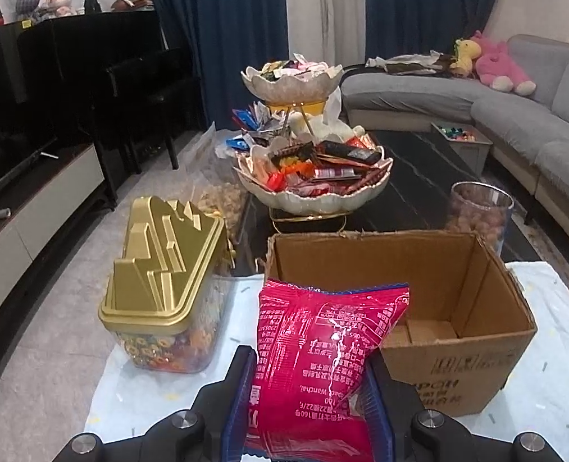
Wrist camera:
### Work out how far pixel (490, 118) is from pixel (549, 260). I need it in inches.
32.2

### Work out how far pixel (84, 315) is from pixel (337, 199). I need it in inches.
41.0

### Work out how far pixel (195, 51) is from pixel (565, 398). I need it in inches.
111.7

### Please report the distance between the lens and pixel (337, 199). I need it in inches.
20.8

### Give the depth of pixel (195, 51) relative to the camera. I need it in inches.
93.4

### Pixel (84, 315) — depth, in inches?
42.5

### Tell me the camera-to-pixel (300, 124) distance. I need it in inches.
37.5

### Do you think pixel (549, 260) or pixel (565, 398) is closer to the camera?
pixel (565, 398)

